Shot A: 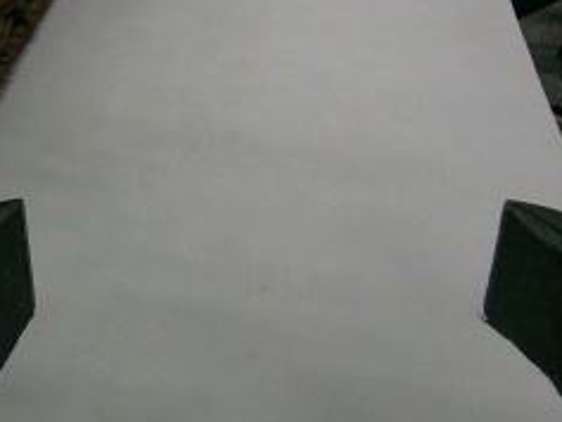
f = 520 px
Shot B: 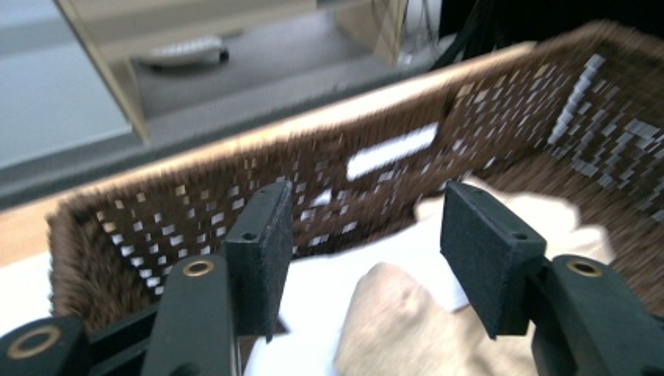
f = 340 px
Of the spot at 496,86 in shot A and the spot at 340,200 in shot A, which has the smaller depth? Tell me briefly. The spot at 340,200 in shot A is closest.
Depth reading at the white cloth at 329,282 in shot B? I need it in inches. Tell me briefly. Approximately 9.6 in.
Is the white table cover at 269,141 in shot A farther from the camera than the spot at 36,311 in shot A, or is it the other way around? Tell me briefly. The white table cover at 269,141 in shot A is more distant.
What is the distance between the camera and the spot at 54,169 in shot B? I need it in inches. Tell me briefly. Somewhere near 48.8 in.
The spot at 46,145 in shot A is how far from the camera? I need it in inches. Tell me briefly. It's roughly 6.6 in from the lens.
